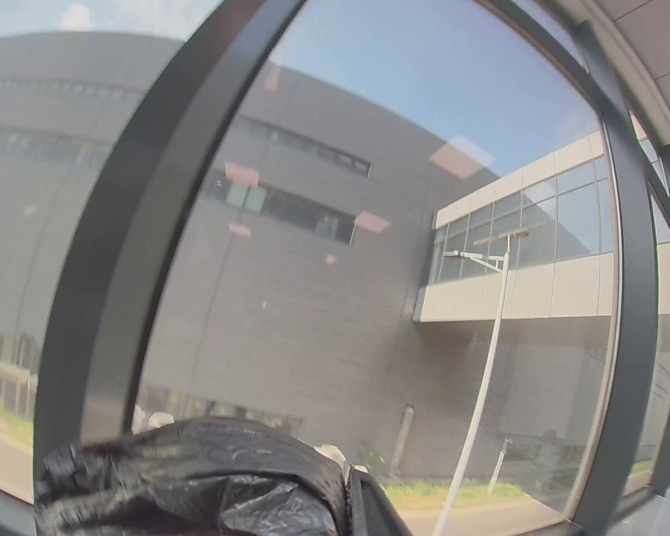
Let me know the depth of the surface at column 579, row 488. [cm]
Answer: roughly 65.8 centimetres
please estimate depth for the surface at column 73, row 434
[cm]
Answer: roughly 20.8 centimetres
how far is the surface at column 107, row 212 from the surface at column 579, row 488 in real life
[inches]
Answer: roughly 58.3 inches
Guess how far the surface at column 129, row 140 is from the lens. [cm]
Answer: roughly 28.6 centimetres
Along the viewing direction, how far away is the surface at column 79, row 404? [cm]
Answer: roughly 21.8 centimetres
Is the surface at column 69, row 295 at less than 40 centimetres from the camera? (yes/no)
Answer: yes
